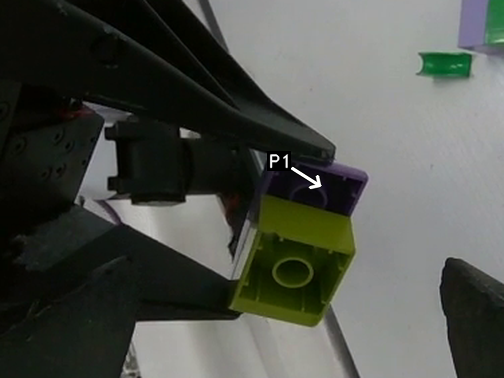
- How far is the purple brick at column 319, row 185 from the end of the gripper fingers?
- Close to 3.5cm.
